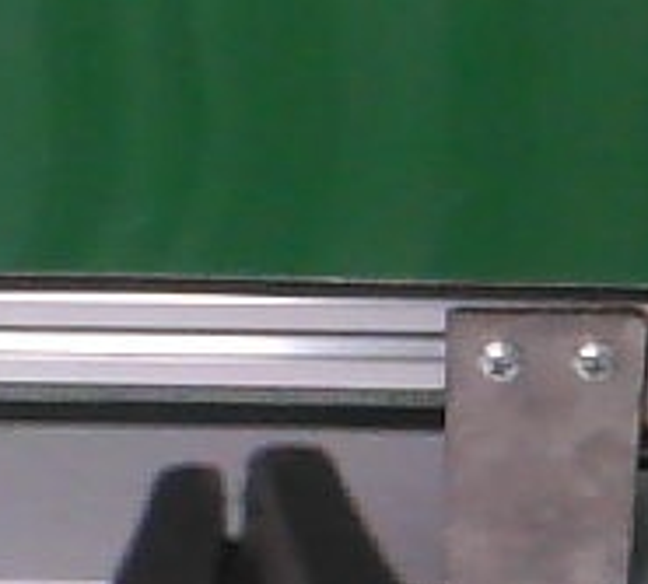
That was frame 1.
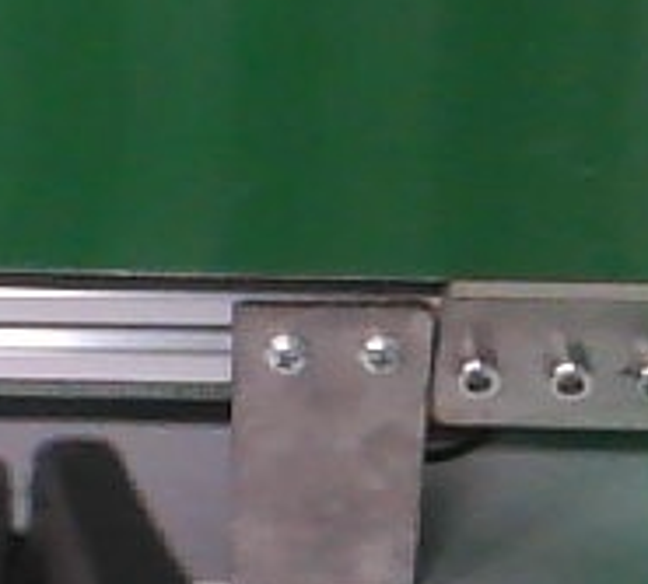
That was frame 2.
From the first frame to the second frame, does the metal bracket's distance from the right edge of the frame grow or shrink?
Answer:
Grow
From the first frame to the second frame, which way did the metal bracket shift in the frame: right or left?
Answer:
Left
